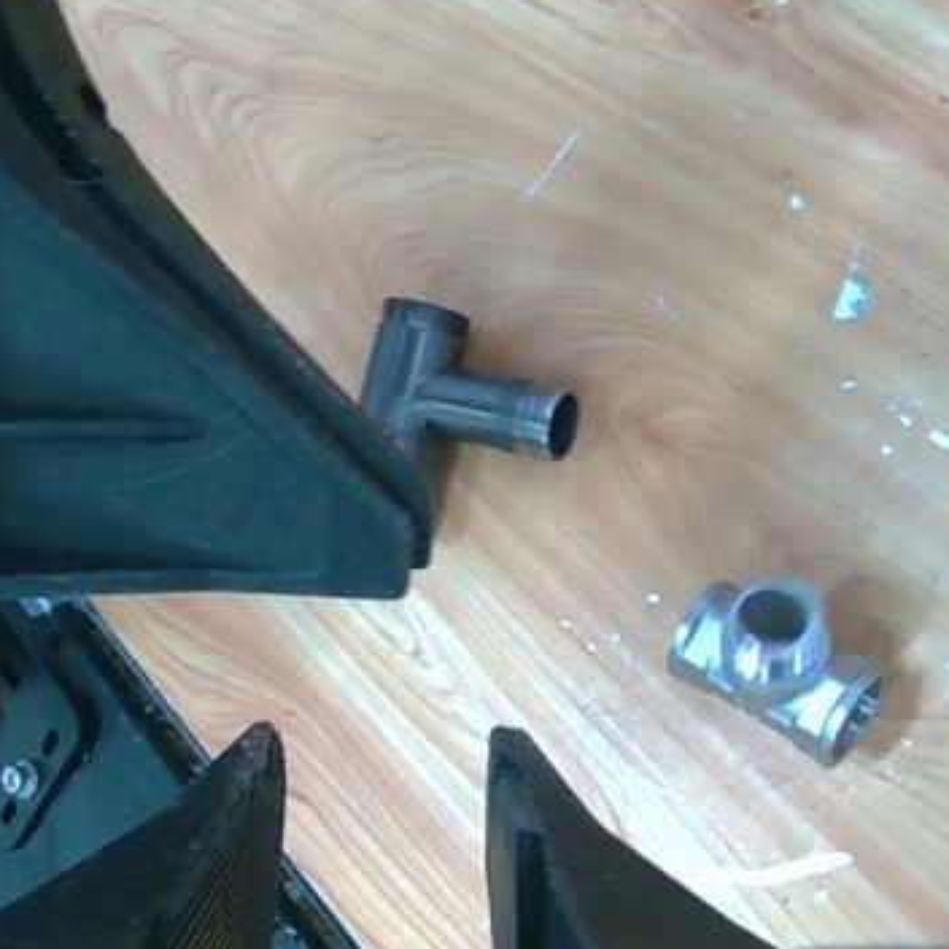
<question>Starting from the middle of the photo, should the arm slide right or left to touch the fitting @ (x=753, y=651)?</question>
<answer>Right</answer>
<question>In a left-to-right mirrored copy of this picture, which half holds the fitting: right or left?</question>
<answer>Left</answer>
